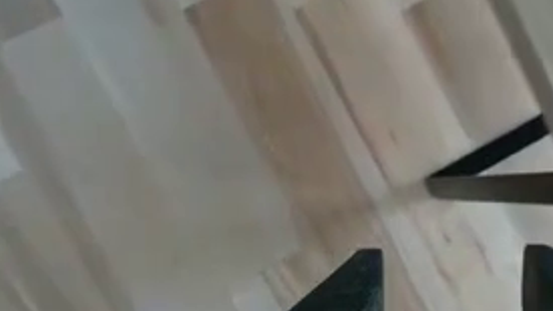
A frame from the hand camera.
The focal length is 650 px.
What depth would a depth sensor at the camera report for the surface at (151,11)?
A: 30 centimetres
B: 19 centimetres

A

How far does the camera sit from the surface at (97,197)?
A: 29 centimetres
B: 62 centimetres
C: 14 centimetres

A

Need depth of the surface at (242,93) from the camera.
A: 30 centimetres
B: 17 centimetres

A

